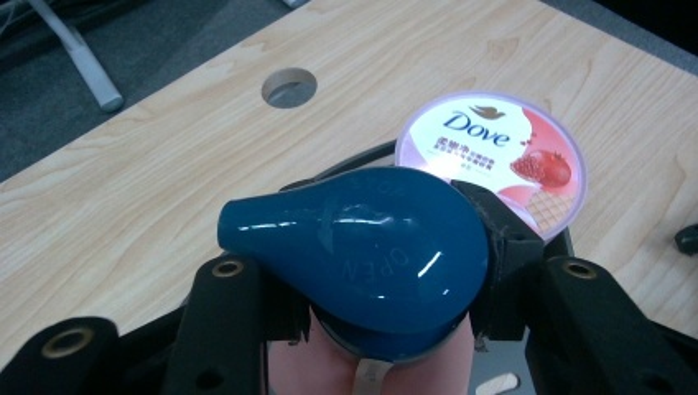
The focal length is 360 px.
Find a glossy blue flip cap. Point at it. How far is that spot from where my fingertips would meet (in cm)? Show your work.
Where the fingertips would meet: at (379, 221), depth ≈ 11.4 cm
Glossy blue flip cap: at (369, 236), depth ≈ 7.4 cm
Forward = object depth − fingertip depth = 7.4 − 11.4 = -4.0 cm
Right of the fingertips ≈ -0.5 cm
Down from the fingertips ≈ 0.0 cm
Distance = √(forward² + right² + down²) = √((-4.0)² + (-0.5)² + 0.0²) = 4.0 cm
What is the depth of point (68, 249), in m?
0.255
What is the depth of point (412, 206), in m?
0.077
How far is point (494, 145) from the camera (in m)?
0.187
